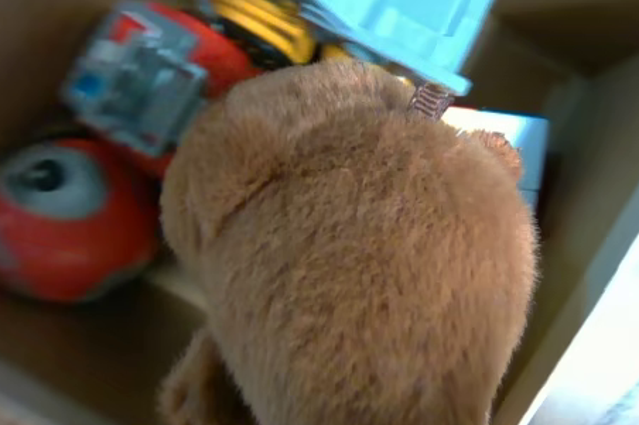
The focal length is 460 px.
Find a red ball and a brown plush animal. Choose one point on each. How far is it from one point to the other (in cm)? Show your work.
Red ball: at (64, 225), depth ~ 14.9 cm
Brown plush animal: at (349, 228), depth ~ 7.1 cm
Offset in the image plane ~ 9.5 cm
Depth offset = 14.9 - 7.1 = 7.8 cm
Distance = sqrt(offset in the image plane**2 + depth offset**2) = sqrt(9.5**2 + 7.8**2) = 12.3 cm
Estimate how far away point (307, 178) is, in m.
0.075
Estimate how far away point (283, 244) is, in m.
0.072
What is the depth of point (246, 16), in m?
0.138
